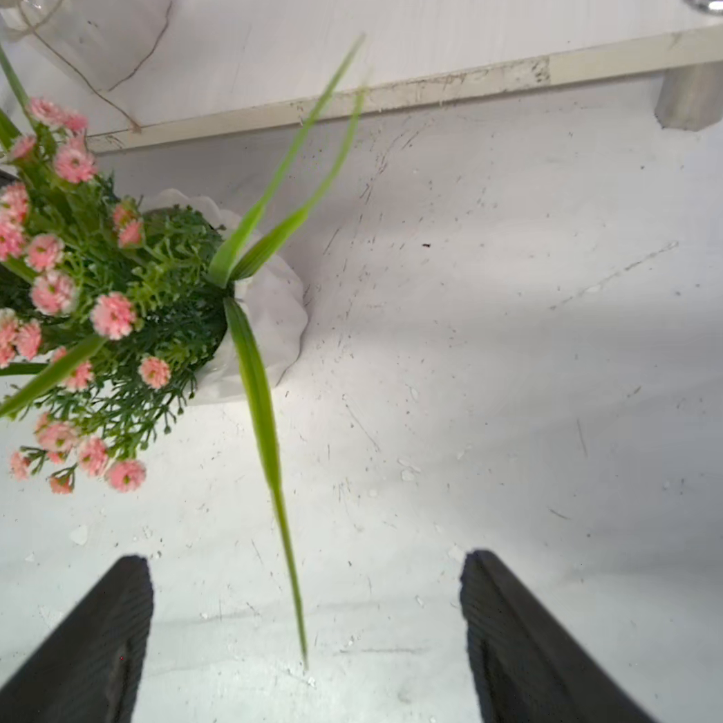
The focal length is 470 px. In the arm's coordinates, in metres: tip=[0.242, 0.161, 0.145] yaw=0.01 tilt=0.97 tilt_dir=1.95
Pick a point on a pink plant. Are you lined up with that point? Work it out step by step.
Pink plant: at (108, 324)
Where the gripper would land if lowered vertically: (441, 556)
Offset right in the image ≈ -0.048 m
Offset up in the image ≈ 0.054 m
Image right, in the arm's axes = (cos(yaw), sin(yaw)) = (cos(0.01), sin(0.01)) = (1.000, 0.010)
Image up, in the arm's axes = (-sin(yaw), cos(yaw)) = (-0.010, 1.000)
Move = offset right × image right + offset up × image up = -0.048 × (1.000, 0.010) + 0.054 × (-0.010, 1.000) = (-0.049, 0.054) m
New position = tip + move = (0.242, 0.161) + (-0.049, 0.054) = (0.193, 0.215) m
Length of the move = √((-0.049)² + 0.054²) = 0.073 m
Lined up (within 0.02 m)? 0.073 ≥ 0.02, so no
